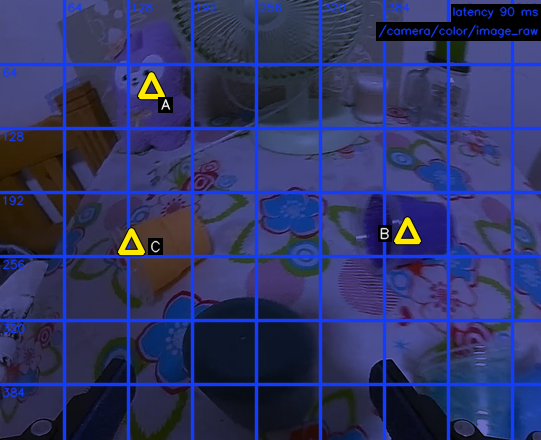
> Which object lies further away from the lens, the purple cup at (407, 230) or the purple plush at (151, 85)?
The purple plush.
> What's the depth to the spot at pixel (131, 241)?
24.4 cm.
